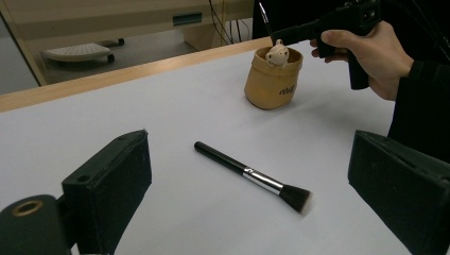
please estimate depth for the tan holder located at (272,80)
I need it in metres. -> 0.338 metres
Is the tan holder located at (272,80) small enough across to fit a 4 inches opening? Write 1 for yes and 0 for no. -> 1
